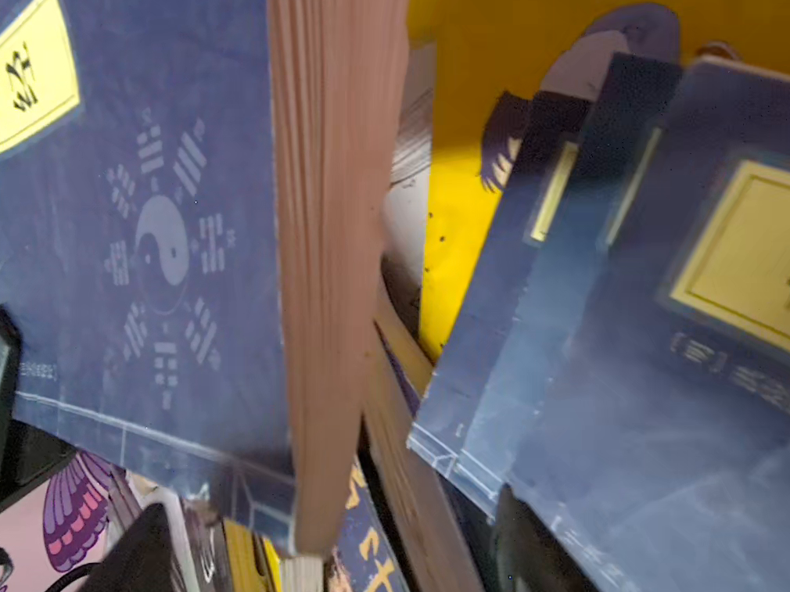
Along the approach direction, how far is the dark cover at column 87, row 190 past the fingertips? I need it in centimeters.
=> ~7.0 cm
